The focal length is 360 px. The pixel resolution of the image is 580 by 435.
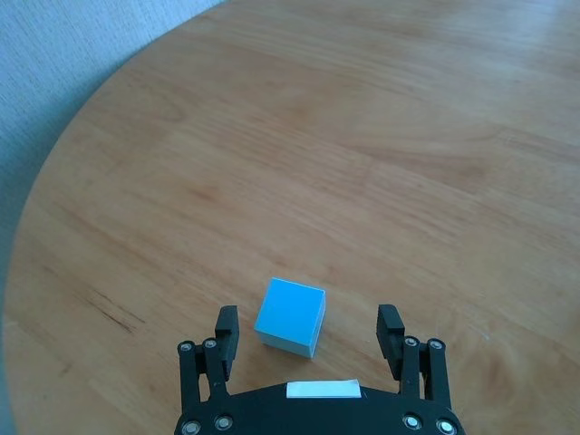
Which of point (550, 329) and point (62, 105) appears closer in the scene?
point (550, 329)

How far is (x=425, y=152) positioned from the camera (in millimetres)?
268

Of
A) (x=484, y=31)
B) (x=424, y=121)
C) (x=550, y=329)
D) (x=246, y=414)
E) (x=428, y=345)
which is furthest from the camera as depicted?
(x=484, y=31)

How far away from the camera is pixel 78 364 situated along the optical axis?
209 mm

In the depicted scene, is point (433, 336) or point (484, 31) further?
point (484, 31)

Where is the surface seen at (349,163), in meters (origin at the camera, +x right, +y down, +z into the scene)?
(0.048, -0.044, 0.270)

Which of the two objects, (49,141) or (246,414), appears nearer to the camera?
(246,414)

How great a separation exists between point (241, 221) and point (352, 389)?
0.16 metres

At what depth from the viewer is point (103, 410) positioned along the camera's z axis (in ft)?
0.64

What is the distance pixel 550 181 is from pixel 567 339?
4.34 inches

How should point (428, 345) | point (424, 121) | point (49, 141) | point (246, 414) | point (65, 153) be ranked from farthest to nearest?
point (49, 141), point (65, 153), point (424, 121), point (428, 345), point (246, 414)

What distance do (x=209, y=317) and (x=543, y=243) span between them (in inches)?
8.40

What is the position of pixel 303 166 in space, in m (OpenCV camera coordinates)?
(0.013, -0.042, 0.273)

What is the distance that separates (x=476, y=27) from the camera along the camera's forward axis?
34.2cm

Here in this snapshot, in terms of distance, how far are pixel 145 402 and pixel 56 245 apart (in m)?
0.14

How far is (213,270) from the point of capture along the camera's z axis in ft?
0.77

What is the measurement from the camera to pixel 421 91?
0.30 metres

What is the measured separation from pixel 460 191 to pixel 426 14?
22.3cm

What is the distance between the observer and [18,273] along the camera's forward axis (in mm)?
246

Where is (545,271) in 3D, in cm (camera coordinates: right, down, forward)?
(15.6, 3.0, 21.2)

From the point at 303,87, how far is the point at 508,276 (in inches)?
8.78

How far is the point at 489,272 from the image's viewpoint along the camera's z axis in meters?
0.21

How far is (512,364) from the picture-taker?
0.616 ft
